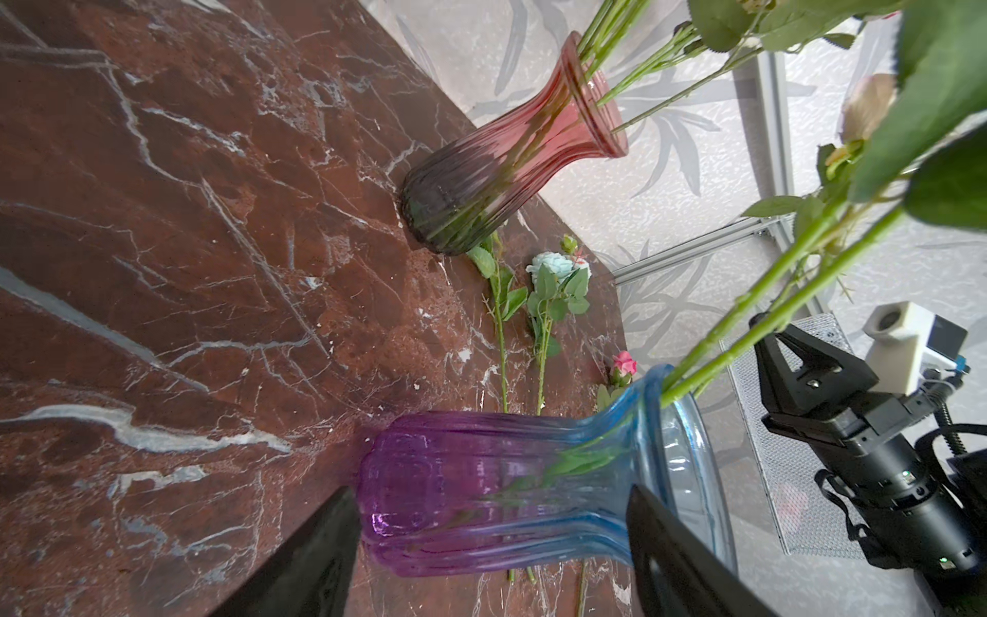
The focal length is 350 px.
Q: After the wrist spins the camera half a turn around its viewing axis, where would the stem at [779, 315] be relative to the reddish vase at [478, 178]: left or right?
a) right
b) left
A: b)
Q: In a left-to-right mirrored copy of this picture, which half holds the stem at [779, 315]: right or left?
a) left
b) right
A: a)
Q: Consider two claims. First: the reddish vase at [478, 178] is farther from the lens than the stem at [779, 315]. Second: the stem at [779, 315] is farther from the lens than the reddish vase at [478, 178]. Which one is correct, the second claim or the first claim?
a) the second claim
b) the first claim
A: b)
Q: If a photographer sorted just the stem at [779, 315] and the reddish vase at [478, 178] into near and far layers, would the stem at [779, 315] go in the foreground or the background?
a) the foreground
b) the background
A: a)
